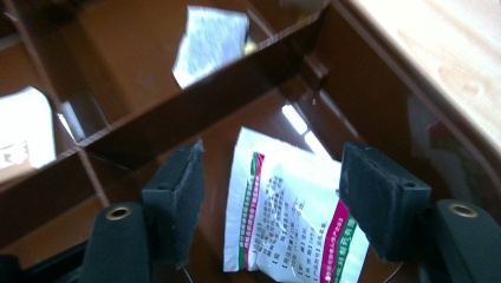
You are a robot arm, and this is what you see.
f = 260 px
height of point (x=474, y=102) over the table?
roughly 0.0 centimetres
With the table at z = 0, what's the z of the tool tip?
roughly 3.6 centimetres
